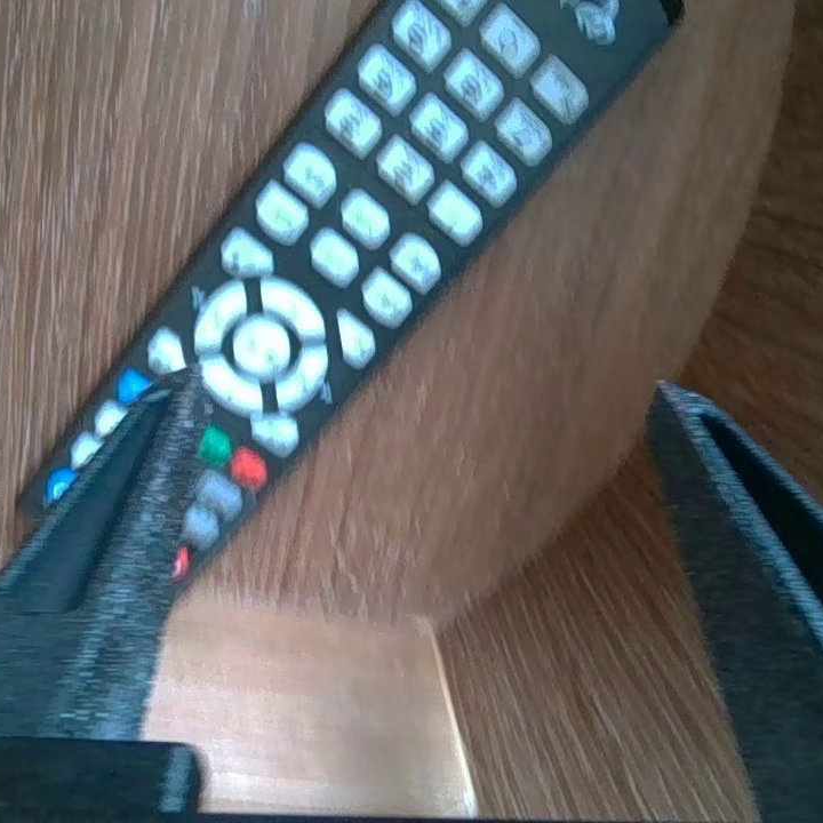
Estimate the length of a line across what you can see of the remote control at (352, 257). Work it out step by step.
Physical span ≈ 4.7 cm
Opposite edges: (255, 173), (420, 315)
Apparent span = √((420 − 255)² + (315 − 173)²) = 218 px
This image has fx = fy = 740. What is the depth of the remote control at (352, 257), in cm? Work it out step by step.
Distance from the camera = focal length × physical span ÷ apparent span = 740 × 4.7 ÷ 218 = 16.0 cm
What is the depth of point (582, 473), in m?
0.211
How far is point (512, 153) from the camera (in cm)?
15.4
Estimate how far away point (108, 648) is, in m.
0.076
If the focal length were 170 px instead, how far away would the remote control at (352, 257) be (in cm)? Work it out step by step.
Distance from the camera = focal length × physical span ÷ apparent span = 170 × 4.7 ÷ 218 = 3.7 cm
